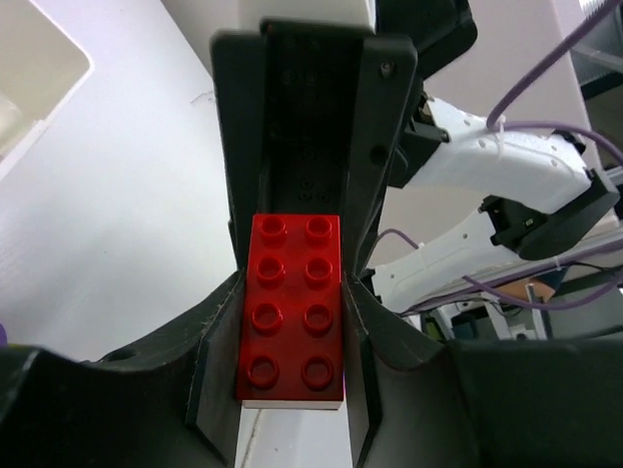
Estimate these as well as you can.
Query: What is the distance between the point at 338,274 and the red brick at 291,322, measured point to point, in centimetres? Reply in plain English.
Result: Straight-line distance, the point at 338,274 to the red brick at 291,322: 2.3 centimeters.
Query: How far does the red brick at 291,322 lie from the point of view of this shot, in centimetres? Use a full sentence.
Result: In this image, the depth of the red brick at 291,322 is roughly 12.2 centimeters.
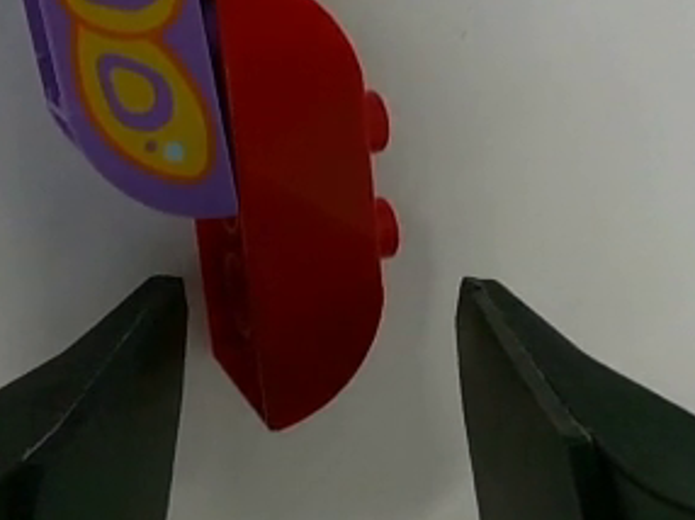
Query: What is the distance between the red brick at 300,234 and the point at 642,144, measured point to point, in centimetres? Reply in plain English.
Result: Straight-line distance, the red brick at 300,234 to the point at 642,144: 8.6 centimeters.
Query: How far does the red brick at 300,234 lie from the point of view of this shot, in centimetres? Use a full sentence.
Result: In this image, the depth of the red brick at 300,234 is roughly 12.7 centimeters.
